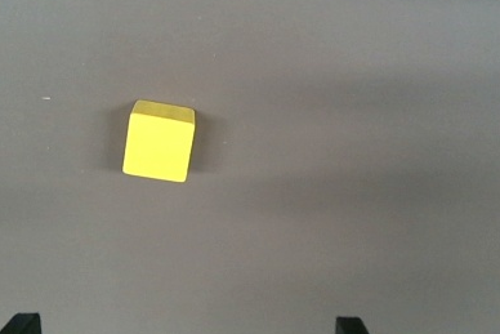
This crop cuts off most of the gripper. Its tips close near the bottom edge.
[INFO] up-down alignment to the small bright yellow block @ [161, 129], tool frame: Up by 1.9 inches.
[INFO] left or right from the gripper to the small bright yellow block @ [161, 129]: Left.
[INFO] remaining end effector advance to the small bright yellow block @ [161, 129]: 8.6 inches.
